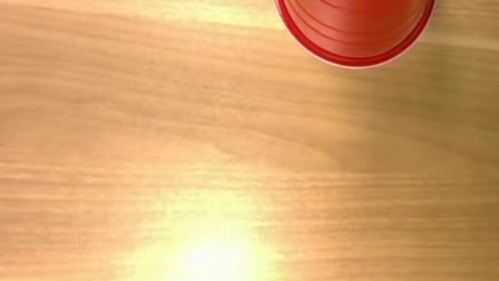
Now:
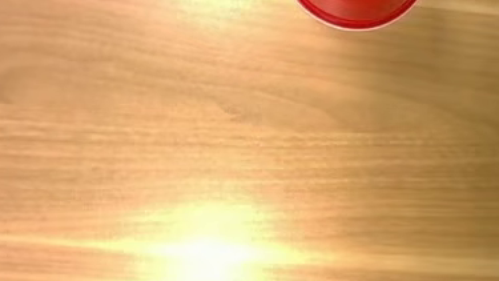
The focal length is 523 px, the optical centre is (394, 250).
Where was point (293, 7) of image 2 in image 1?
[290, 44]
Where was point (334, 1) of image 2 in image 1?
[333, 38]
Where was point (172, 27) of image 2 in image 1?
[165, 66]
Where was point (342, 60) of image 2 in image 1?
[342, 99]
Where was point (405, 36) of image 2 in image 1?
[406, 73]
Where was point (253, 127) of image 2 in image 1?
[250, 168]
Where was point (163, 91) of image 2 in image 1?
[157, 132]
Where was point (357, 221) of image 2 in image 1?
[357, 262]
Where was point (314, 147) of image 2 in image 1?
[313, 187]
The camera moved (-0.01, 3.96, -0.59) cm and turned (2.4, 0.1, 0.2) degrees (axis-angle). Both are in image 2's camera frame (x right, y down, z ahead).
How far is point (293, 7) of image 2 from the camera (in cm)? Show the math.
Same point in image 1: (290, 44)
Lens distortion: small
Without the rotation = (290, 44) rotated by (-2.4, -0.1, -0.2) degrees = (290, 69)
Disparity in y = 69 - 7 = 62 px
Pixels from centre = 69 - 250 = -181 px
Depth = (focal length * move down - pixels from centre * move ahead) / disparity = (523 * 3.96 - (-181) * (-0.59)) / 62 = (2071.08 - 106.79) / 62 = 1964.29 / 62 = 31.7 cm
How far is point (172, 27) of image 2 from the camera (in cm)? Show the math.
Same point in image 1: (165, 66)
Lens distortion: small
Without the rotation = (165, 66) rotated by (-2.4, -0.1, -0.2) degrees = (166, 91)
Disparity in y = 91 - 27 = 64 px
Pixels from centre = 91 - 250 = -159 px
Depth = (focal length * move down - pixels from centre * move ahead) / disparity = (523 * 3.96 - (-159) * (-0.59)) / 64 = (2071.08 - 93.81) / 64 = 1977.27 / 64 = 30.9 cm
